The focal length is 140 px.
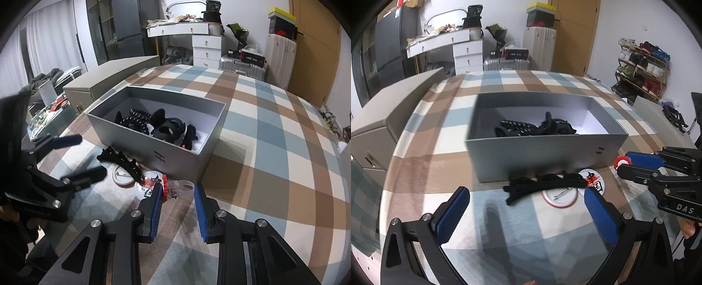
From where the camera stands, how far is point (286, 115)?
0.841 ft

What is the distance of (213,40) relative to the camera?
3.820 feet

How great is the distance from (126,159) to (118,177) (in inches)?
1.09

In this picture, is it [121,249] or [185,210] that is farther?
[185,210]

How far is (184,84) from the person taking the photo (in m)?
0.368

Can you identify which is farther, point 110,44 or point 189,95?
point 110,44

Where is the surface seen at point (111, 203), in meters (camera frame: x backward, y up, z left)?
(-0.146, -0.075, 0.082)

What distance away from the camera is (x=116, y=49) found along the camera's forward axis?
5.856 ft

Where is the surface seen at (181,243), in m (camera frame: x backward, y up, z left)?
(-0.111, -0.103, -0.006)

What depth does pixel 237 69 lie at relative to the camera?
1087 millimetres

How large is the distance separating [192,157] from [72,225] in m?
0.184

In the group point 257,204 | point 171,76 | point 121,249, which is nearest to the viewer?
point 121,249

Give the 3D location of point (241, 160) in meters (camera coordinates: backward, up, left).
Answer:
(-0.178, -0.025, -0.094)

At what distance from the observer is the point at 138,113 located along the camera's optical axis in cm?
21.2

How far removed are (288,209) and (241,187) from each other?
0.079 meters

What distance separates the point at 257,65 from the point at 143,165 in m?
1.357

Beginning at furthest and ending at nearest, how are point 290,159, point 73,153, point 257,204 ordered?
point 73,153 → point 290,159 → point 257,204

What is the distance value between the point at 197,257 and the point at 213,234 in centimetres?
7.6

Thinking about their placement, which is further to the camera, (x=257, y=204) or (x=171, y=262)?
(x=257, y=204)

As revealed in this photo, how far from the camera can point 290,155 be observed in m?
0.175

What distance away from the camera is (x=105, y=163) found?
7.48 inches

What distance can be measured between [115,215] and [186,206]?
0.284 ft

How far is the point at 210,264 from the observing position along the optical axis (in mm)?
91
